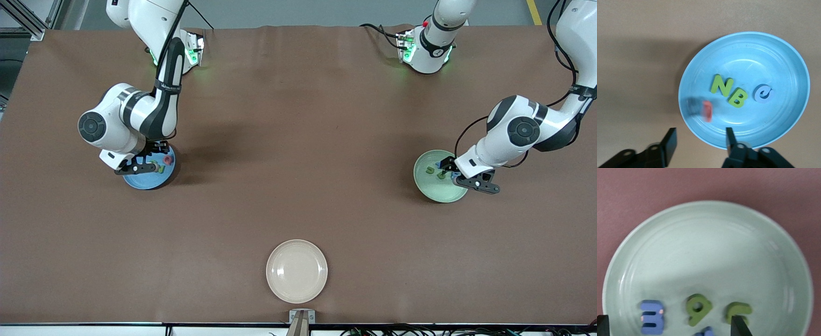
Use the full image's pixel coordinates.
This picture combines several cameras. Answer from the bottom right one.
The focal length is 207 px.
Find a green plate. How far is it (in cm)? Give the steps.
Pixel: (724, 241)
Edges: (603, 287), (812, 287)
Apparent span = 812 - 603 = 209 px
Actual span ≈ 19.5 cm
Distance = focal length · actual span / apparent span = 207 · 19.5 / 209 = 19.3 cm
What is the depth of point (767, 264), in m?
0.210
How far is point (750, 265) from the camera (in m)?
0.211
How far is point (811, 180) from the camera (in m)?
0.199
